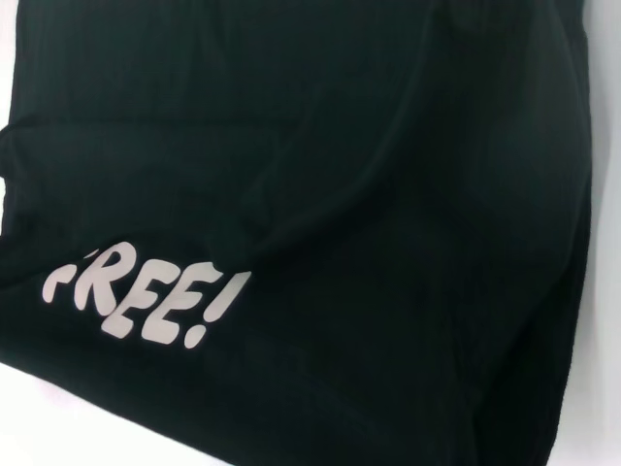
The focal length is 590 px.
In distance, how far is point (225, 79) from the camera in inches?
14.81
